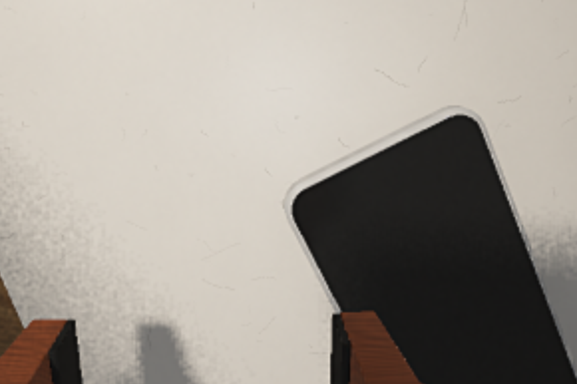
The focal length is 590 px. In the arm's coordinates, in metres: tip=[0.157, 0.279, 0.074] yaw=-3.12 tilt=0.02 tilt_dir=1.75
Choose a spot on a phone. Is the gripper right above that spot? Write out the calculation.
Phone: at (442, 265)
Going straight down, the gripper lands at: (214, 265)
Offset right in the picture: about 0.079 m
Offset up in the picture: about 0.001 m
Picture right, in the arm's axes = (cos(yaw), sin(yaw)) = (cos(-3.12), sin(-3.12)) = (-1.000, -0.022)
Picture up, in the arm's axes = (-sin(yaw), cos(yaw)) = (0.022, -1.000)
Move = offset right * picture right + offset up * picture up = 0.079 * (-1.000, -0.022) + 0.001 * (0.022, -1.000) = (-0.079, -0.003) m
Goal = tip + move = (0.157, 0.279) + (-0.079, -0.003) = (0.078, 0.276) m
Distance to move = sqrt((-0.079)^2 + (-0.003)^2) = 0.079 m
Lined up (within 0.02 m)? 0.079 >= 0.02, so no
